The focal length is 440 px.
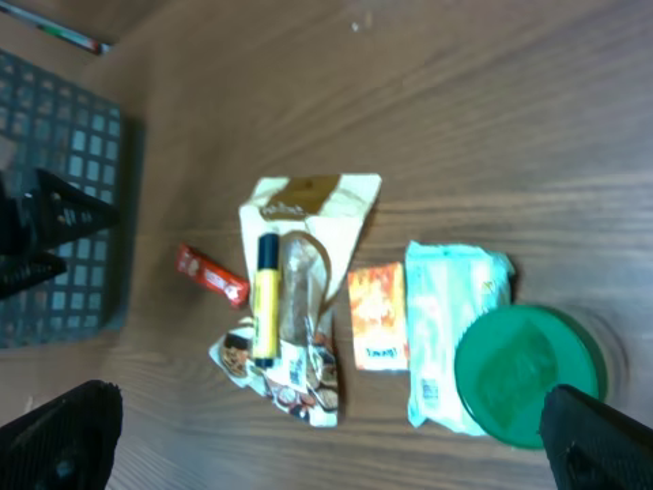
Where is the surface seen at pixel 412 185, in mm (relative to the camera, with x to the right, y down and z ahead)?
(69, -47, 352)

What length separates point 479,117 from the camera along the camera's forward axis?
0.321 metres

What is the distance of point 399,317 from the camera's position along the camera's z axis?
1.039 feet

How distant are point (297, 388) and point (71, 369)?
581mm

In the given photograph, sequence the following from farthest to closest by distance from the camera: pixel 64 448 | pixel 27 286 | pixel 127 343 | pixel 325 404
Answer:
pixel 127 343 → pixel 27 286 → pixel 325 404 → pixel 64 448

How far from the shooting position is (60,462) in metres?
0.078

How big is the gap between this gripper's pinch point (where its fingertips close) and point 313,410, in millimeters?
286

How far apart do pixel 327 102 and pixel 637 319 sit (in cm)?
31.2

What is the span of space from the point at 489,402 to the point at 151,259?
525mm

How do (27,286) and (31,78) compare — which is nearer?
(27,286)

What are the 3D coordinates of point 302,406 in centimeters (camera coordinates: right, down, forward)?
(-2.0, 13.4, 36.8)

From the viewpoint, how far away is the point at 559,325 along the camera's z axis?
0.632ft

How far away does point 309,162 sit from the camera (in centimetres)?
43.5

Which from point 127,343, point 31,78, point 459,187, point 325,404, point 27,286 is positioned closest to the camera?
point 459,187

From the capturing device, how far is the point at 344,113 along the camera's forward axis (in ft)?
1.348

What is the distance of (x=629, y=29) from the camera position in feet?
0.862

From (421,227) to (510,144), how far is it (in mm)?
87

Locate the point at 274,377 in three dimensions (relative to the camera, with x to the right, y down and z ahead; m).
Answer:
(-0.045, 0.114, 0.381)

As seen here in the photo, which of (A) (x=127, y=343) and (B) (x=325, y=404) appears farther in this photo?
(A) (x=127, y=343)

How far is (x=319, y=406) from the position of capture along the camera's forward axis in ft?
1.176

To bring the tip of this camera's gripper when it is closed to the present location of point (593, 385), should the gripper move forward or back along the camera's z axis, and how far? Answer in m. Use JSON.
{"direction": "forward", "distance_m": 0.087}

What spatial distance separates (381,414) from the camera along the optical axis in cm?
34.5

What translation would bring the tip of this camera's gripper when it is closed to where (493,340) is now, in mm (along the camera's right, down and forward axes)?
(80, 13, 120)

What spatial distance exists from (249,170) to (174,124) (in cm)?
20.3

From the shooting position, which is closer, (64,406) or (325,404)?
(64,406)

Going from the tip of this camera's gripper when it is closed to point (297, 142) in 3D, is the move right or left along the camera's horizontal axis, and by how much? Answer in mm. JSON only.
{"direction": "left", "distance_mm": 31}

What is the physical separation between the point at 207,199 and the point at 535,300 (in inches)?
15.63
